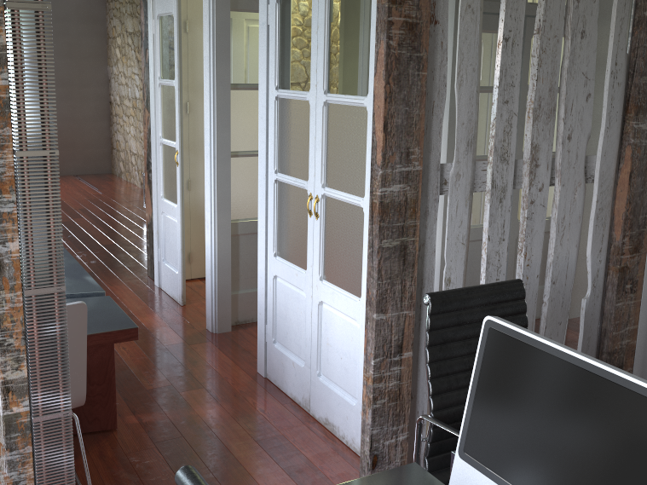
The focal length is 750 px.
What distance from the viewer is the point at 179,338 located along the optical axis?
16.0 ft

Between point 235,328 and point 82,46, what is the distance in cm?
775

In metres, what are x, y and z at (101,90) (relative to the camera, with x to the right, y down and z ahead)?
(-3.41, -2.34, 11.56)

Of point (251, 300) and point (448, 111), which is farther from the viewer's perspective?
point (251, 300)

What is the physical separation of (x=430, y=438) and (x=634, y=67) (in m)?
1.82

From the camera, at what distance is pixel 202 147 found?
235 inches

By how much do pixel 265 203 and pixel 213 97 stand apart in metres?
0.95

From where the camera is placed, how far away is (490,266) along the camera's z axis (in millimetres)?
3008

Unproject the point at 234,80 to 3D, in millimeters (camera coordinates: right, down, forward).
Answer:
(-564, -1031, 4780)

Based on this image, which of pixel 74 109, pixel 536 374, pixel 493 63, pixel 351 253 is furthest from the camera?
pixel 74 109

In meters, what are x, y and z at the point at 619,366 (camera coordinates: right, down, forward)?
(1.36, 0.57, 3.48)

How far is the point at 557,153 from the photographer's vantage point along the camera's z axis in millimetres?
3075

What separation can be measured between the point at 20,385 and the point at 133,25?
28.9 ft

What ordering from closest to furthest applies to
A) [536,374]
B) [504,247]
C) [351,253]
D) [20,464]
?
[536,374] < [20,464] < [504,247] < [351,253]

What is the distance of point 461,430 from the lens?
5.56 ft

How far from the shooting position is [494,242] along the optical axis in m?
2.99

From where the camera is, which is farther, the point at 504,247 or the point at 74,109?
the point at 74,109

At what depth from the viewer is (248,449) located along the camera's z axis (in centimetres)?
350

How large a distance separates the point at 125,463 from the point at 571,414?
2432 mm

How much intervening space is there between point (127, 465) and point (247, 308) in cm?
193

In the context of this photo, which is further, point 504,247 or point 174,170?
point 174,170

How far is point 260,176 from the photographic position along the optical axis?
13.4 feet

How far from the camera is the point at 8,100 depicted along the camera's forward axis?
2051mm
